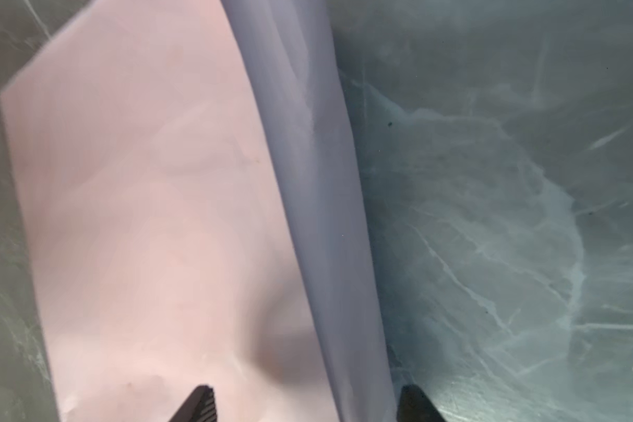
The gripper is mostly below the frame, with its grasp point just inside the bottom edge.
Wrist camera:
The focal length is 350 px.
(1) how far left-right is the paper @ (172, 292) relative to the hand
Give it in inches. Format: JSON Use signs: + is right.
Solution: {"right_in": -1.7}
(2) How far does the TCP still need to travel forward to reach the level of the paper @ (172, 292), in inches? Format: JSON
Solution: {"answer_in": 1.3}
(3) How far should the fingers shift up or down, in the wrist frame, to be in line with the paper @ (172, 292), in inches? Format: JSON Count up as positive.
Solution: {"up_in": 0.3}
